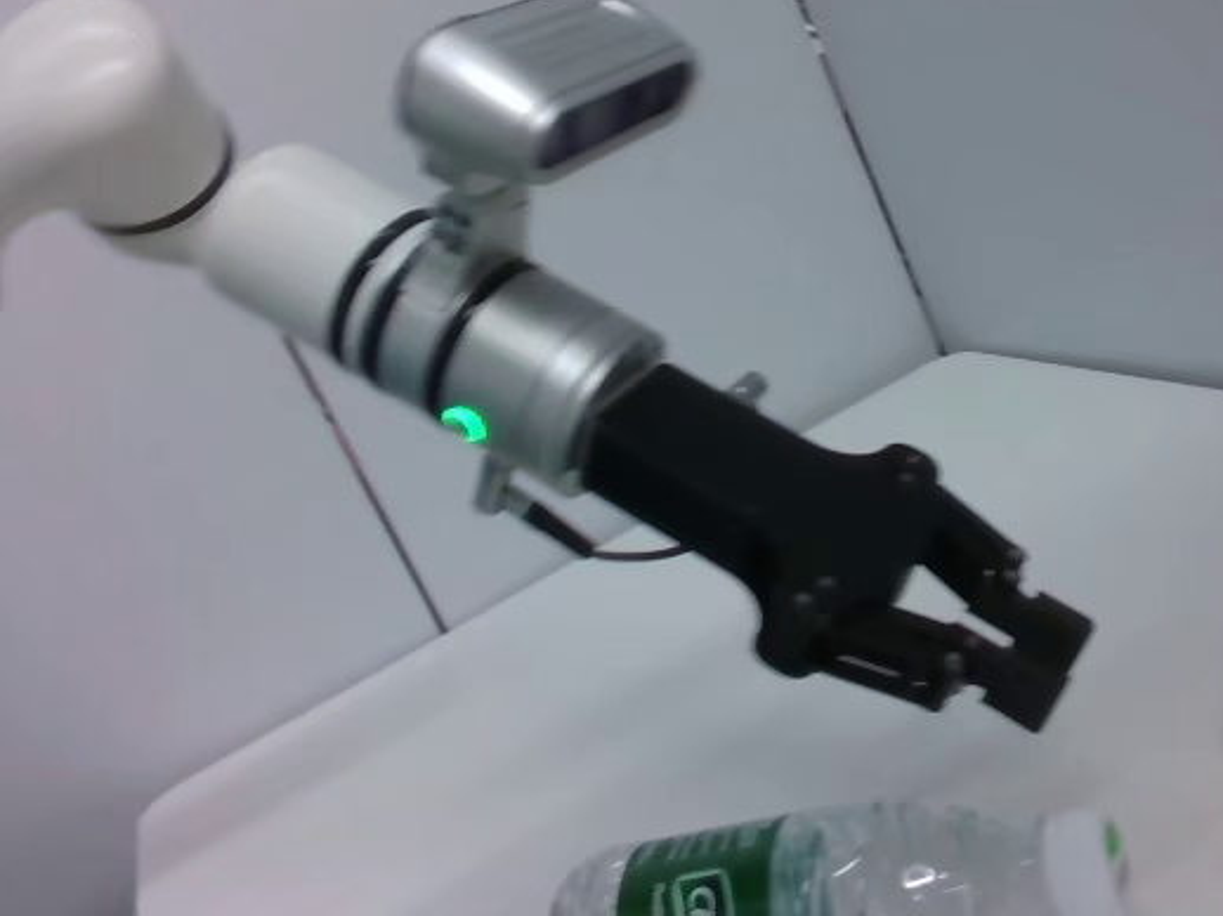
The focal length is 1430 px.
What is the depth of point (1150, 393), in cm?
80.8
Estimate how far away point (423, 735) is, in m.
0.768
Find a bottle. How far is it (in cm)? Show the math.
Position in the image: (851, 877)
Opposite edges: (593, 858), (1125, 858)
Span in pixels = 1125 - 593 = 532 px
Physical span ≈ 17.0 cm
Depth = focal length * physical span / span in pixels = 1430 * 17.0 / 532 = 45.7 cm
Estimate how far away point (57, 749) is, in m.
0.814
